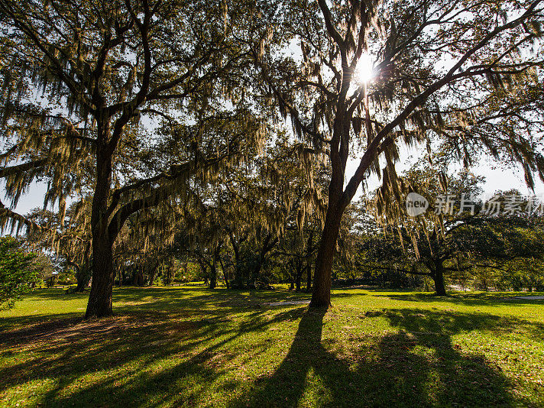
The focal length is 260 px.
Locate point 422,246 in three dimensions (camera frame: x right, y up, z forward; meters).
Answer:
(11.29, -3.18, 19.27)

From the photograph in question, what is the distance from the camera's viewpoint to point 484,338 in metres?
5.62

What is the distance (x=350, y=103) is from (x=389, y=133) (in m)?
2.36

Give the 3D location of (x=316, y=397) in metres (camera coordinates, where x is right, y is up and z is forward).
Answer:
(0.61, -2.65, 3.51)

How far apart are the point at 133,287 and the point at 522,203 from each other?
129ft

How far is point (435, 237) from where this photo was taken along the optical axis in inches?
771

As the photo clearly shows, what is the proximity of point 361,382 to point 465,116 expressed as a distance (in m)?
10.1

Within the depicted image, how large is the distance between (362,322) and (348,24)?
9.64 m

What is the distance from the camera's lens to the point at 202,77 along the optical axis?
9.75m

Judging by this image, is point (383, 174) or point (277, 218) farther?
point (277, 218)

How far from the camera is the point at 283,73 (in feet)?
34.1

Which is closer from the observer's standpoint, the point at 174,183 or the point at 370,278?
the point at 174,183

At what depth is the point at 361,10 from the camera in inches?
332

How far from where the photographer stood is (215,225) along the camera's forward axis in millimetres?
11974

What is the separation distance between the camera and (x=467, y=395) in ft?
11.2

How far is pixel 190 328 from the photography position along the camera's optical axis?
7425mm

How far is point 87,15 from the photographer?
331 inches

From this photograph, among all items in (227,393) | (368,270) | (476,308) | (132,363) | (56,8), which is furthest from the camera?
(368,270)

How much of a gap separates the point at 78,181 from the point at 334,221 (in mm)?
10693

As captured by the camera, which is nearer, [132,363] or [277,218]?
[132,363]

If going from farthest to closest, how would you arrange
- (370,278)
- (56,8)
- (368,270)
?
1. (370,278)
2. (368,270)
3. (56,8)

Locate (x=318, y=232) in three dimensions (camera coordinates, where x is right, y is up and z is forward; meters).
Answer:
(3.83, -2.39, 21.32)

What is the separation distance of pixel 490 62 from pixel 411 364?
10.6 m
